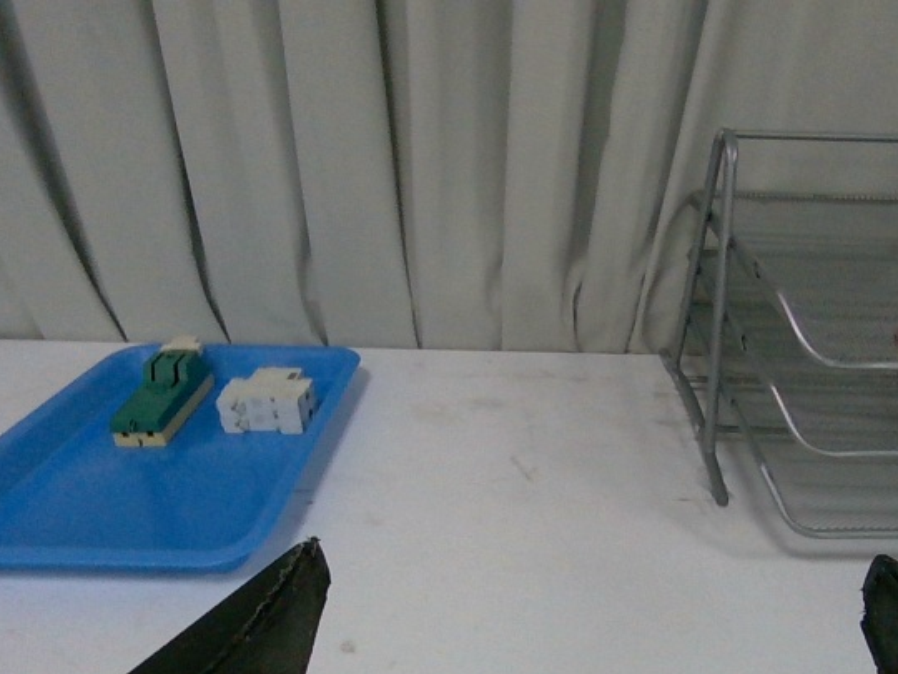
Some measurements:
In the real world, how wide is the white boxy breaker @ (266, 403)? approx. 8.7 centimetres
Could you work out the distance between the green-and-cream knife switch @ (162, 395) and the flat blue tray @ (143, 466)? approx. 8.0 centimetres
